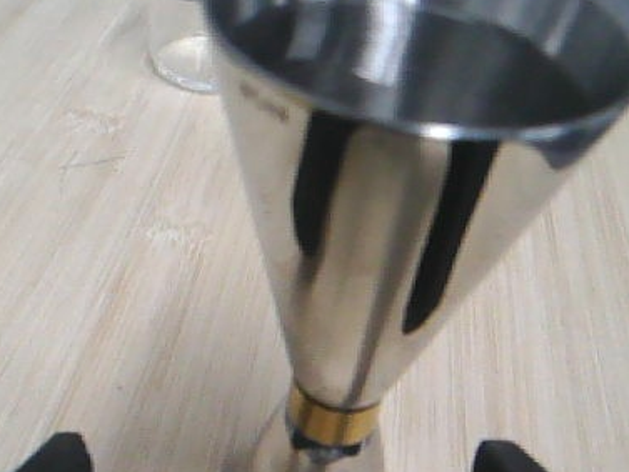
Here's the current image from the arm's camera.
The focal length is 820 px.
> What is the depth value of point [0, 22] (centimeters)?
31.8 cm
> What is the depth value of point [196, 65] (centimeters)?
30.4 cm
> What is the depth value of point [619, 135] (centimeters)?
30.9 cm
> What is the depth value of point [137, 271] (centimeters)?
22.1 cm
